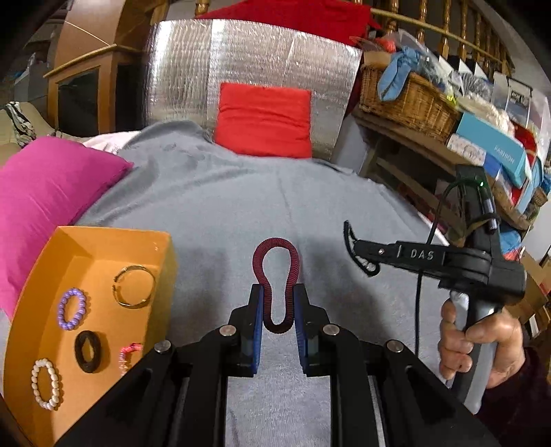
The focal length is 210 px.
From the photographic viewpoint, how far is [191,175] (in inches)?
18.55

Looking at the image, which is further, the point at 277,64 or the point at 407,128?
the point at 277,64

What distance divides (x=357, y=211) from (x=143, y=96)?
1037mm

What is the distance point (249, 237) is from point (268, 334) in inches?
6.47

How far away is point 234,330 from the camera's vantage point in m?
0.079

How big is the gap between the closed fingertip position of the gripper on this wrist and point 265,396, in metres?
0.126

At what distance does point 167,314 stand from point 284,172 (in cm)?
49.5

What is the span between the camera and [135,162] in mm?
413

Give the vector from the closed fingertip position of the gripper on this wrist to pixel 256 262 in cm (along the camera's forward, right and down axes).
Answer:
(0.1, -1.1, -1.8)

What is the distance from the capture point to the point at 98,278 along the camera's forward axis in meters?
0.208

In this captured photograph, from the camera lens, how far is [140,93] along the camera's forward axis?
670 mm

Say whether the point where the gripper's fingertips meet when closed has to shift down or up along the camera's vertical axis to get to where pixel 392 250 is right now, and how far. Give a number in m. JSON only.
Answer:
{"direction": "up", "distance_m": 0.020}

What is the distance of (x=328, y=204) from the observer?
1.572 ft

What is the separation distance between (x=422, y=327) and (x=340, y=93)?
1.031 m

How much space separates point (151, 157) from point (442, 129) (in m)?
0.996

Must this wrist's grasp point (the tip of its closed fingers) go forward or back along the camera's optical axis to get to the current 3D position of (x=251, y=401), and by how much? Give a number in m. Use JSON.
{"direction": "forward", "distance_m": 0.026}

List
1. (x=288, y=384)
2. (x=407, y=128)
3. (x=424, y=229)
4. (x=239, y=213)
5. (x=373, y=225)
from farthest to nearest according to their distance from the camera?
(x=407, y=128) → (x=424, y=229) → (x=373, y=225) → (x=239, y=213) → (x=288, y=384)

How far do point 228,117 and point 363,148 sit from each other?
792mm

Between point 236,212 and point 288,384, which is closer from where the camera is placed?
point 288,384

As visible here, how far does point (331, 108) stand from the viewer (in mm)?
886

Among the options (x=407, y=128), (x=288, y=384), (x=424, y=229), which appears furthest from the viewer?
(x=407, y=128)

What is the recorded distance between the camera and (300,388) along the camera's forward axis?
170 millimetres

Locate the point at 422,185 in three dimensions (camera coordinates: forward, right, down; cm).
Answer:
(83.0, 72.6, -24.7)

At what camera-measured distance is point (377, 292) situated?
288mm

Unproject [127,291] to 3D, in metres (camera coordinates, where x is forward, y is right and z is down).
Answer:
(0.210, -0.183, 0.069)

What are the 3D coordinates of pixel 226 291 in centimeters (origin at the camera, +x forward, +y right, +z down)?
(25.5, -6.1, 7.1)

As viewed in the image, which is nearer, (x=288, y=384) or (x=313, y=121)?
(x=288, y=384)
